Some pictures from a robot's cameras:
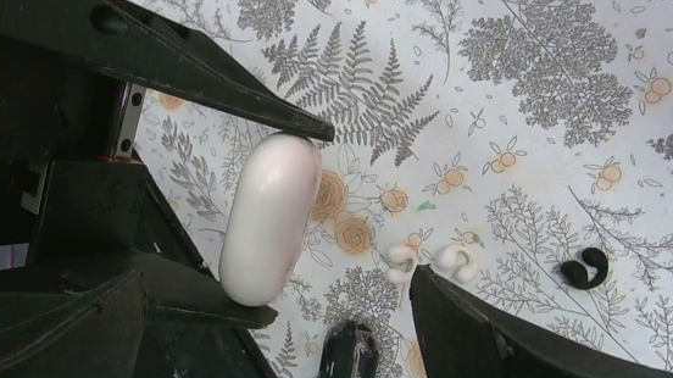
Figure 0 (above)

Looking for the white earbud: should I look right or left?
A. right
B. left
A.
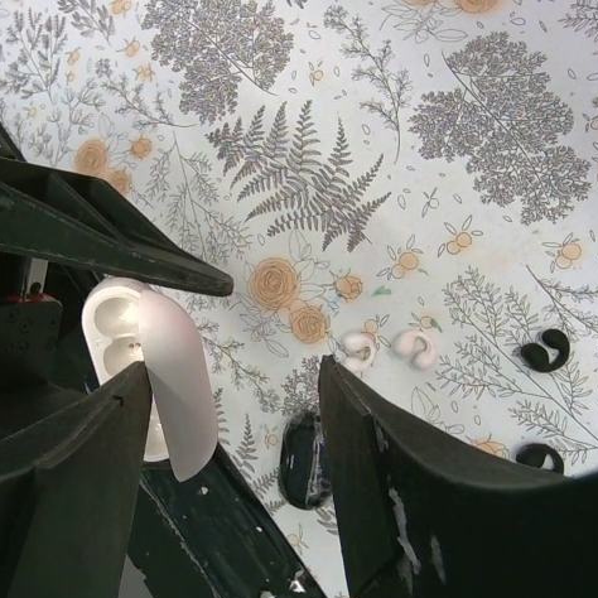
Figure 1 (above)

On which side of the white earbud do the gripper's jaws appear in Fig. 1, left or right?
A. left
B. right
A.
